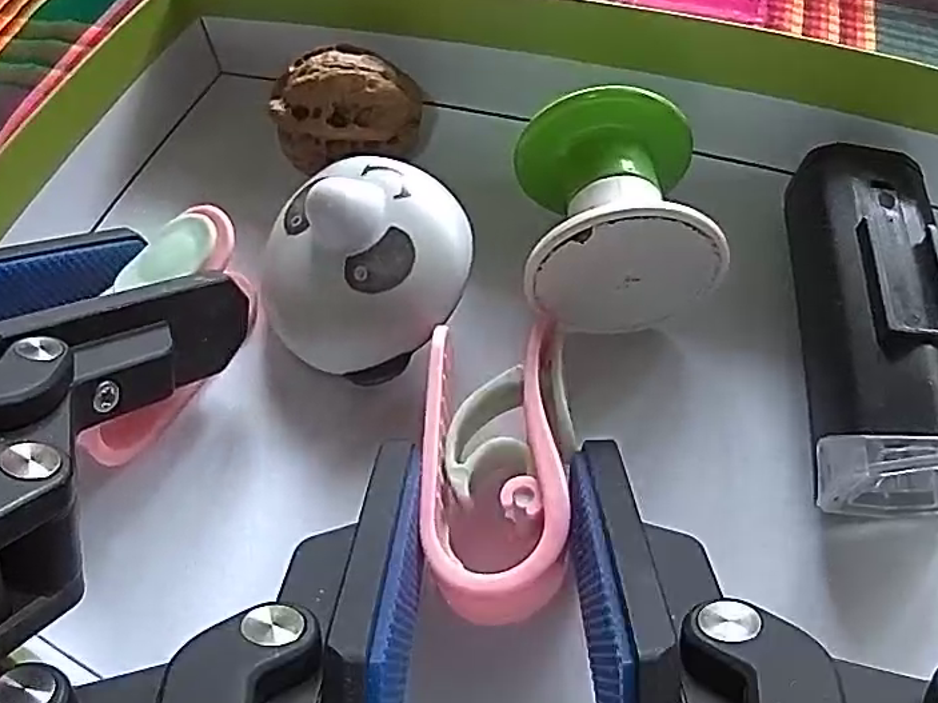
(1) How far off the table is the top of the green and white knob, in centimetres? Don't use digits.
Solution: Three centimetres
